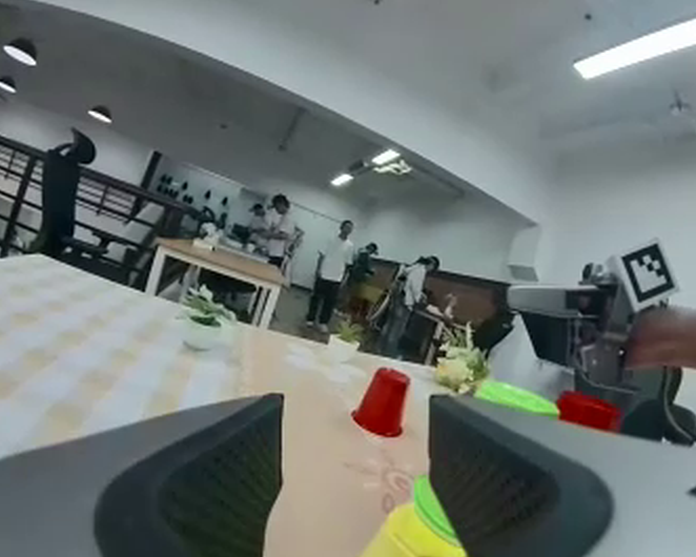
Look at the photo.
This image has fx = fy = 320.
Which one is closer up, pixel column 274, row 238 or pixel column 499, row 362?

It looks like pixel column 499, row 362 is nearer.

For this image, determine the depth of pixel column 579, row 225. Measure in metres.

The depth is 2.97 metres.

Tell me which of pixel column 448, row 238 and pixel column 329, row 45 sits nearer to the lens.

The closer one is pixel column 329, row 45.

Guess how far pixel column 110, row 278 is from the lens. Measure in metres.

That's 1.60 metres.

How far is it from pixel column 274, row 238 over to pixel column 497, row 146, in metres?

Just about 2.92 metres.

